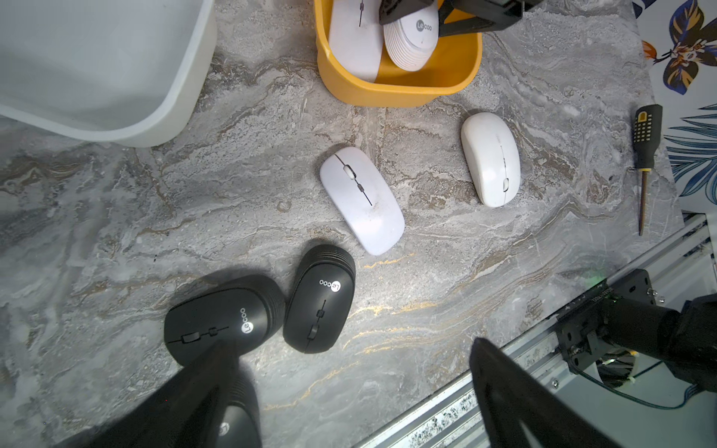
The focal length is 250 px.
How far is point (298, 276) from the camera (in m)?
0.235
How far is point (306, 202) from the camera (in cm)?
25.8
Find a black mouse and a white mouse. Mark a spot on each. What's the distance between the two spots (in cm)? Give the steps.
Black mouse: pixel (322, 297), depth ≈ 22.9 cm
White mouse: pixel (354, 184), depth ≈ 24.8 cm
Difference in the image plane ≈ 10.4 cm
Depth difference = 24.8 − 22.9 = 1.9 cm
Total distance = √(difference in the image plane² + depth difference²) = √(10.4² + 1.9²) = 10.6 cm
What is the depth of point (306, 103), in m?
0.260
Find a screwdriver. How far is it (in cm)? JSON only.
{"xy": [648, 115], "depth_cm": 39.1}
